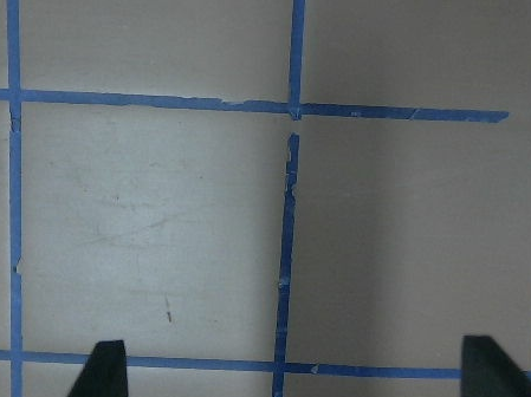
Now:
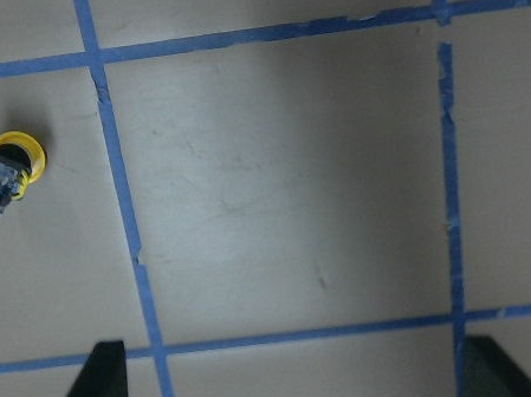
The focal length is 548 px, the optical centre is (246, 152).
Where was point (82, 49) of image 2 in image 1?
[6, 86]
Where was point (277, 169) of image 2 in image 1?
[147, 211]
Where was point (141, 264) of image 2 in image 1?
[18, 273]
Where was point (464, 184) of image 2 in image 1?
[296, 251]
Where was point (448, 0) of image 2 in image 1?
[301, 101]
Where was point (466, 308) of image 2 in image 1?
[286, 360]
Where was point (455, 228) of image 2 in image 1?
[285, 286]
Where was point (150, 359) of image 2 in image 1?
[7, 363]
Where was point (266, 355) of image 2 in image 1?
hidden
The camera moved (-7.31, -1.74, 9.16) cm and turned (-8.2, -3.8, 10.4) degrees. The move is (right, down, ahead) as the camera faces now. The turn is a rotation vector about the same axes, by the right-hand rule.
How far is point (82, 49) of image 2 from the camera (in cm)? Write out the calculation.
Same point in image 1: (6, 86)
Lens distortion: small
Corrected for the turn = (6, 86) rotated by (8.2, 3.8, -10.4) degrees = (28, 49)
Parallax in x = 28 - 82 = -54 px
Pixels from centre = 28 - 246 = -218 px
Depth = (focal length · move right - pixels from centre · move ahead) / parallax = (548 · (-7.31) - (-218) · 9.16) / (-54) = (-4005.88 - (-1996.88)) / (-54) = -2009 / (-54) = 37.2 cm
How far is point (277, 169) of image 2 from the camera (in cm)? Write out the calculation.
Same point in image 1: (147, 211)
Lens distortion: small
Corrected for the turn = (147, 211) rotated by (8.2, 3.8, -10.4) degrees = (190, 146)
Parallax in x = 190 - 277 = -87 px
Pixels from centre = 190 - 246 = -56 px
Depth = (focal length · move right - pixels from centre · move ahead) / parallax = (548 · (-7.31) - (-56) · 9.16) / (-87) = (-4005.88 - (-512.96)) / (-87) = -3492.92 / (-87) = 40.1 cm
